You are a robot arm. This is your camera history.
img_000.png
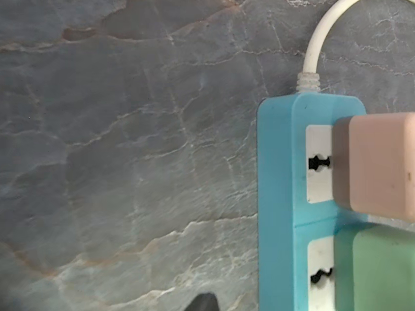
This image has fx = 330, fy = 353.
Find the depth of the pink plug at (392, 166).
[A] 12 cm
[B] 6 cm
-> [A]
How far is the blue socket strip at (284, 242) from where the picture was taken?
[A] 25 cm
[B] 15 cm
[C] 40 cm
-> [B]
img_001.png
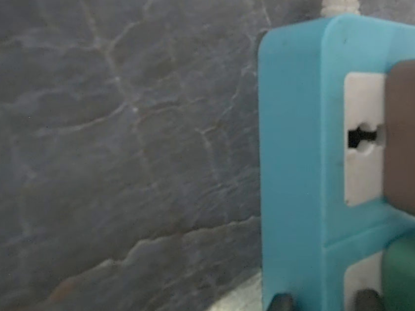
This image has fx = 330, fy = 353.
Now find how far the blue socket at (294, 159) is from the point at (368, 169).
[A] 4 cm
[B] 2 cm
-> [B]
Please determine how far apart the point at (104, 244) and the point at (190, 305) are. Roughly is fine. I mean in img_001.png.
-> 3 cm.
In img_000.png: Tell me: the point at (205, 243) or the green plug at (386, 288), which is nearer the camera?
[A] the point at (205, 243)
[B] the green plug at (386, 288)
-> [B]
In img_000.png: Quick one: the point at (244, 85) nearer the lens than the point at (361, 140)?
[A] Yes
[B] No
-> [B]
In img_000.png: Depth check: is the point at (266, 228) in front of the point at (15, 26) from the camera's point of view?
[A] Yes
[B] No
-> [B]
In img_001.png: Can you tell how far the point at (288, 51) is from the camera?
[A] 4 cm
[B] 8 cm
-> [B]
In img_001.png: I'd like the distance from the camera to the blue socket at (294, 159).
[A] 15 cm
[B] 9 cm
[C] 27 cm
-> [B]
